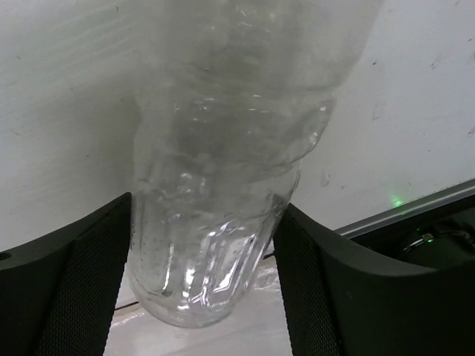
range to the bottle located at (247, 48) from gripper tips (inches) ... 3
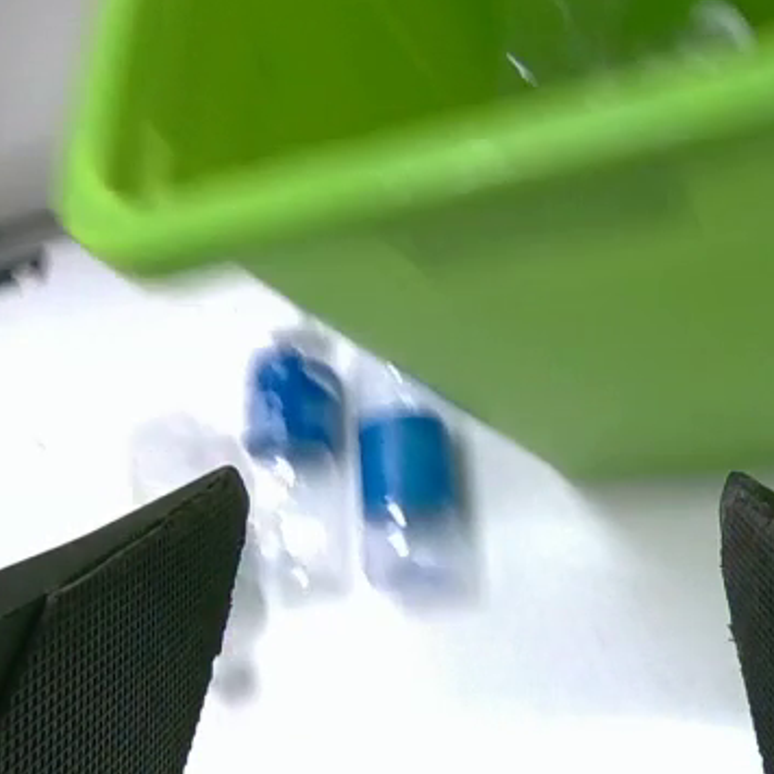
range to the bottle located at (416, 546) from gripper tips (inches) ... 16
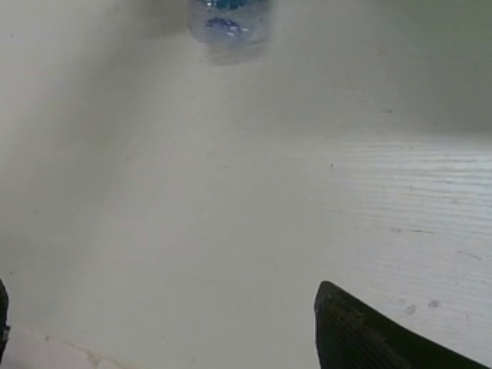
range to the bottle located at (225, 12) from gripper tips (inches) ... 16
